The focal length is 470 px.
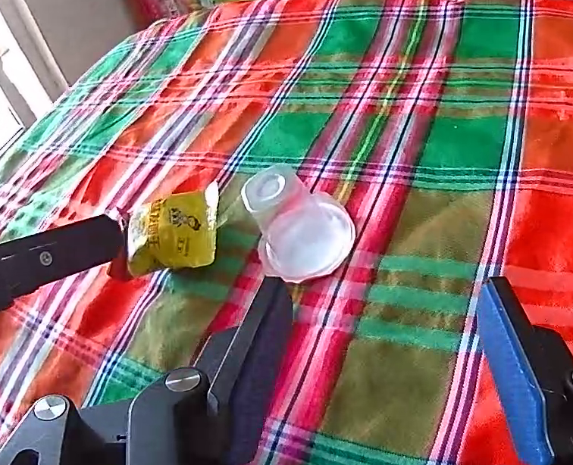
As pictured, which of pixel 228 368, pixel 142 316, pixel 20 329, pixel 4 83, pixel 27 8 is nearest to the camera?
pixel 228 368

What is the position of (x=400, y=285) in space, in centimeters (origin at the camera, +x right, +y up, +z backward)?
(4.7, -2.2, -19.0)

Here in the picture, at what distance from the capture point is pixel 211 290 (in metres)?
0.226

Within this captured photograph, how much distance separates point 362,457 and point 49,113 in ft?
1.548

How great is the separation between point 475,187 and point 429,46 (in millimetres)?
142

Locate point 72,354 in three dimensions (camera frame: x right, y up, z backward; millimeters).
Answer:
(-119, -68, -231)

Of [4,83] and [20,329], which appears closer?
[20,329]

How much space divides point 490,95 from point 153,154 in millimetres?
230

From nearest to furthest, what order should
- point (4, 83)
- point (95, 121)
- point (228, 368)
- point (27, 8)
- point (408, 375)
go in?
point (228, 368), point (408, 375), point (95, 121), point (27, 8), point (4, 83)

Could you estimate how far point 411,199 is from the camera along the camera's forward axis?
21.8 cm

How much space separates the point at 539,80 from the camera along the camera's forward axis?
0.239 metres

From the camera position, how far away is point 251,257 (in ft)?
0.755

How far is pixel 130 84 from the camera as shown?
0.424m

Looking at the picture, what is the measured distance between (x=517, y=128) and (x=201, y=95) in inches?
9.37

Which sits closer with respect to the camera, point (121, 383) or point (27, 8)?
point (121, 383)

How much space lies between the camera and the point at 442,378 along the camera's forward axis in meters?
0.159

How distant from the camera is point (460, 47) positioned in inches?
11.27

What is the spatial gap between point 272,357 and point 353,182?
0.495 ft

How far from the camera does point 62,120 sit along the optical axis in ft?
1.407

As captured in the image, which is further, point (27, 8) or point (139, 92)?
point (27, 8)

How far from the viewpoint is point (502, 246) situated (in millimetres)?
182

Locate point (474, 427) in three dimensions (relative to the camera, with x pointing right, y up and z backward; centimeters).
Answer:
(6.1, -7.0, -14.2)

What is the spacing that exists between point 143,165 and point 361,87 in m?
0.161
